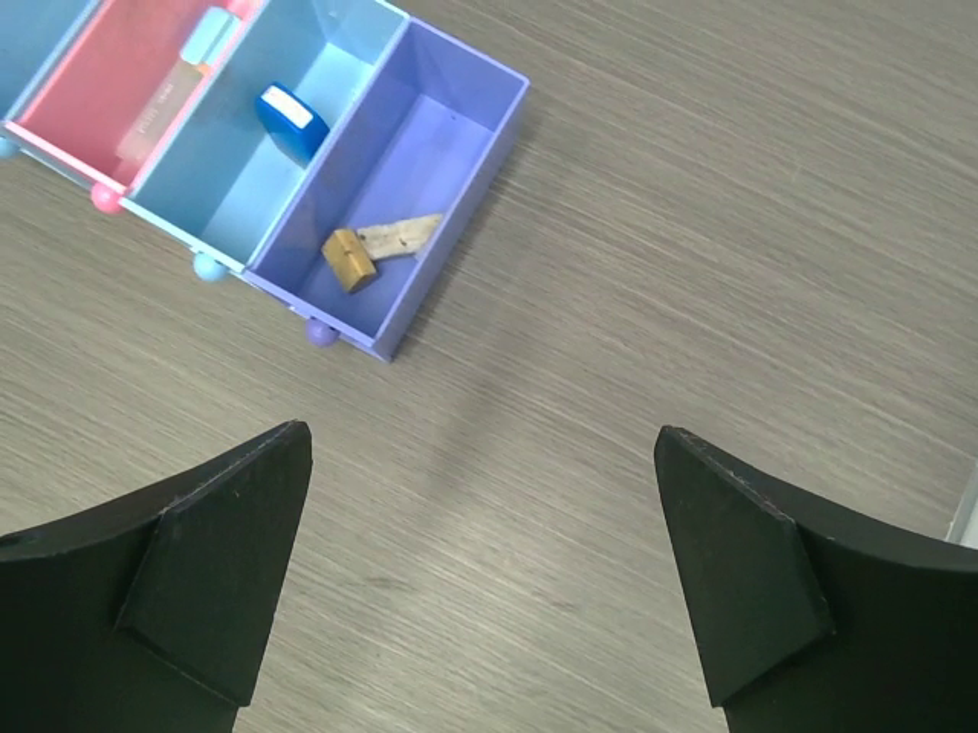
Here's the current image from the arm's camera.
> What left-right shift would put the TCP in line with the small dark-blue block? Answer in m. Number only. Use signs: + is right.
-0.109
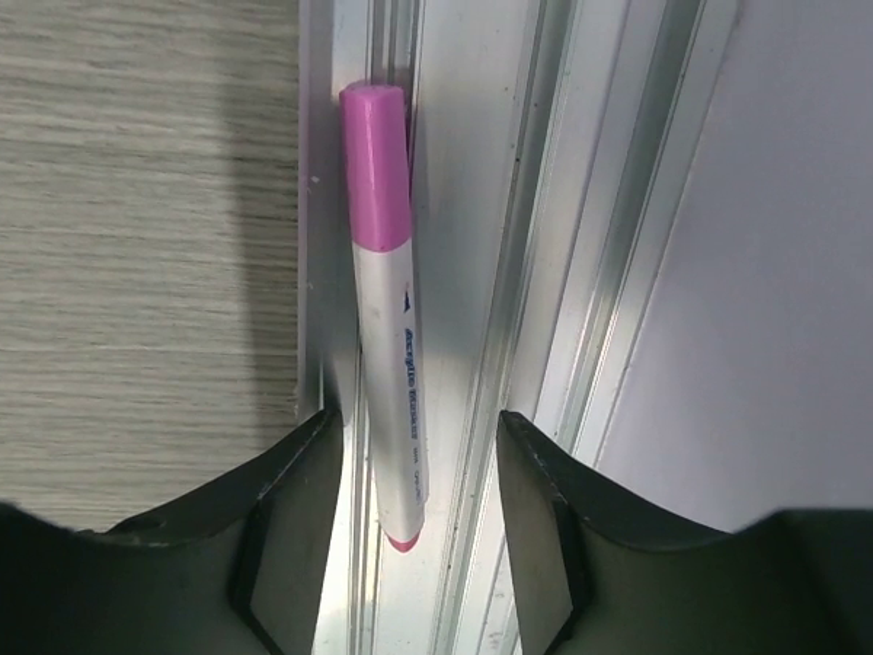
> What left-right shift would put the TCP in line with the white marker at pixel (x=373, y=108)? Answer in m. Number only. Use signs: + is right.
-0.007
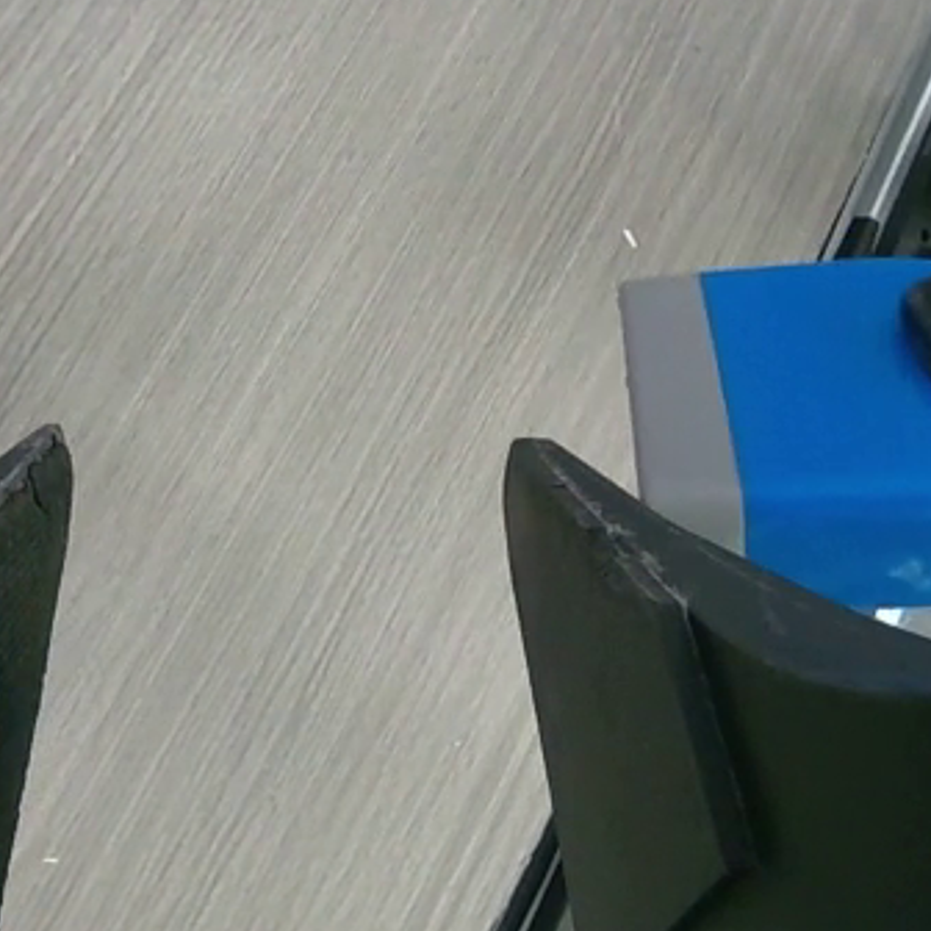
> What left-right shift would put the TCP in line with the blue block at pixel (x=796, y=436)? Answer in m. Number only. Use signs: + is right.
0.054
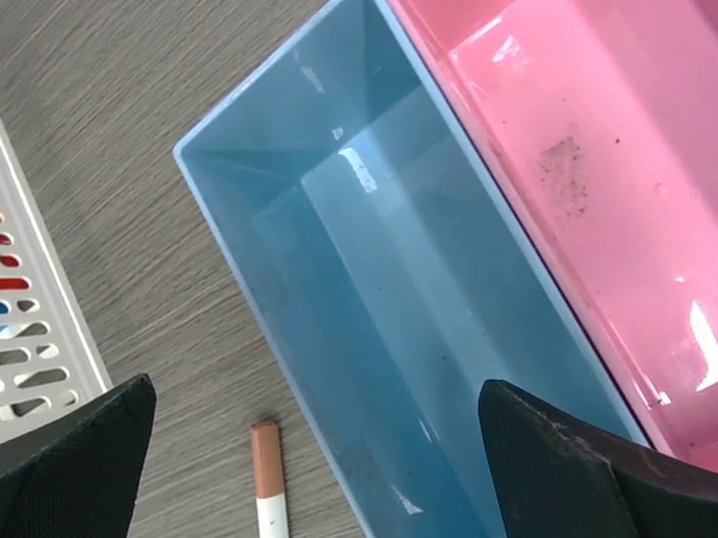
> What left-right shift would put the TCP in line with the pink bin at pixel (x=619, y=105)? Answer in m. Number only. Use signs: + is right.
0.094
